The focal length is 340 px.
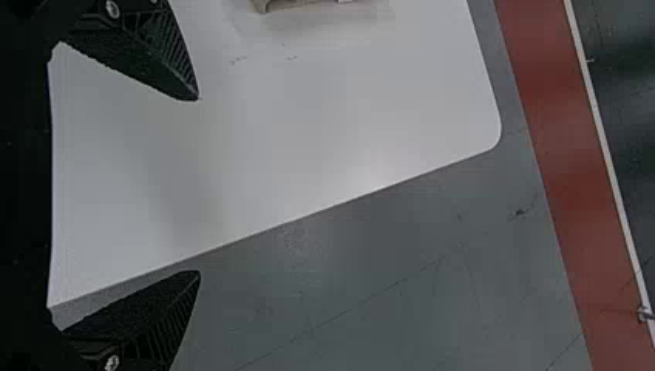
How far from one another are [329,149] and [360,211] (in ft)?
3.288

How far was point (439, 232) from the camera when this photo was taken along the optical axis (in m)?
1.479

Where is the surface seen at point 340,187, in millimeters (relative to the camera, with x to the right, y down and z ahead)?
(7, 3, 306)

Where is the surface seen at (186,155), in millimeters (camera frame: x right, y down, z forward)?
(-108, -21, 246)

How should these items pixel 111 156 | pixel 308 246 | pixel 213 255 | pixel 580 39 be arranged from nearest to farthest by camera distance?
pixel 111 156 → pixel 213 255 → pixel 308 246 → pixel 580 39

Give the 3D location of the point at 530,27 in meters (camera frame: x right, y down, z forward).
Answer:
(1.236, -0.979, 2.072)

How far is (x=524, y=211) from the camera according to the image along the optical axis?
1813 mm

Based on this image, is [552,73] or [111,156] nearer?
[111,156]

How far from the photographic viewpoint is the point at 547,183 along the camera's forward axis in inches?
76.89

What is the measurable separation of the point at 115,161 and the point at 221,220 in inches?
3.19

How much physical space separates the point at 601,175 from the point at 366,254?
2053 mm

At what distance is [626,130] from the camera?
2.611m

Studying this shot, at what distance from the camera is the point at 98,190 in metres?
0.217

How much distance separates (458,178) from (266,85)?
144.7 cm

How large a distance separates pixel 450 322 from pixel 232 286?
3.180 ft

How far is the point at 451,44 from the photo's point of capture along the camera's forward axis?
40.5cm

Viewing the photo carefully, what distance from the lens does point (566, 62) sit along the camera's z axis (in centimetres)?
224.8

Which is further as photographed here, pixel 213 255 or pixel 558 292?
pixel 558 292

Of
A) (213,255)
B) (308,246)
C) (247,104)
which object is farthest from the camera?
(308,246)

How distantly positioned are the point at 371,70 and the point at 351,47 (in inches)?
1.19

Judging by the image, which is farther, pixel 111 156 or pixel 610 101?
pixel 610 101

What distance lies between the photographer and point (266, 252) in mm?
1100

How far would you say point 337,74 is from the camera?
0.319 meters
